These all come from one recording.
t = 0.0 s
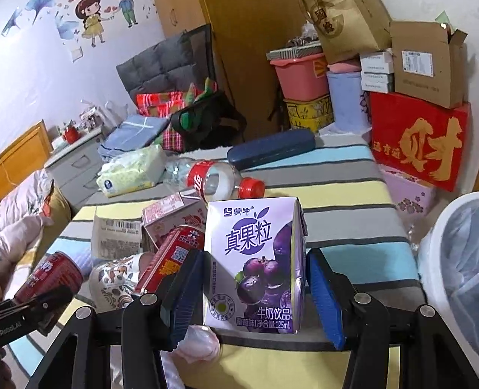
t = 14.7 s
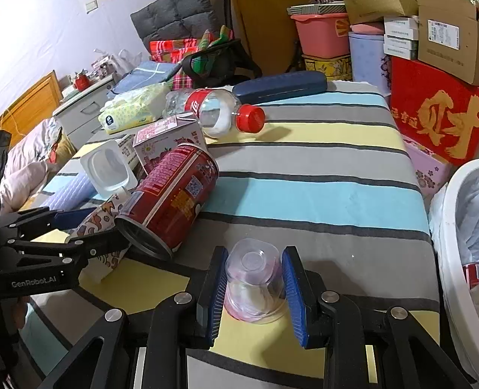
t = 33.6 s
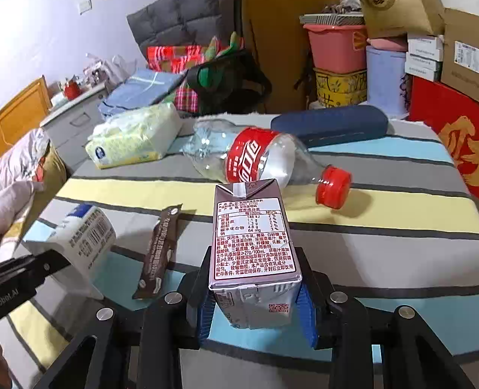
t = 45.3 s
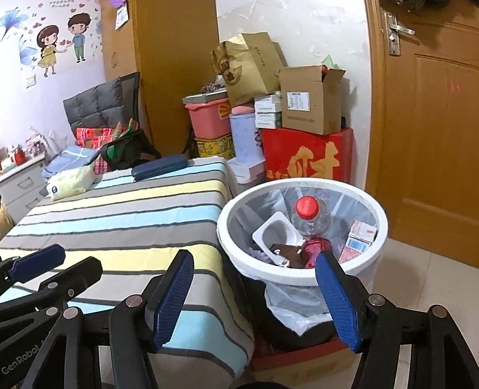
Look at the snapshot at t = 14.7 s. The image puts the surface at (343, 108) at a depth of two hundred sixty-two millimetres.
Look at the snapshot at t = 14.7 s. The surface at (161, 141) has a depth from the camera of two hundred sixteen millimetres.
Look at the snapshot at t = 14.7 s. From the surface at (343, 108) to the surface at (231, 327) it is two hundred seventy-four millimetres.
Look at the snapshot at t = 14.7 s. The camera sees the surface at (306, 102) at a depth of two hundred ninety-six millimetres.
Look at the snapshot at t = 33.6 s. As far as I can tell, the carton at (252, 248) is ninety-five millimetres from the camera.
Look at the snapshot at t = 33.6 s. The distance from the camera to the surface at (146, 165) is two hundred ninety-nine millimetres.
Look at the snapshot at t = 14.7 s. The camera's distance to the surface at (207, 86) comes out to six hundred eighty millimetres.
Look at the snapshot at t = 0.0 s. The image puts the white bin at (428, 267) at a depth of one hundred forty-one millimetres.
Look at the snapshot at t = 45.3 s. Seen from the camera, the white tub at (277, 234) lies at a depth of three hundred forty-one millimetres.
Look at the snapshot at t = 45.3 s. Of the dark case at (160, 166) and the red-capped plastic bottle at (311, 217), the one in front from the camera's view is the red-capped plastic bottle.
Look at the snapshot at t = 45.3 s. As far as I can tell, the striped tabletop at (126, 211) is three hundred ninety-six millimetres from the camera.
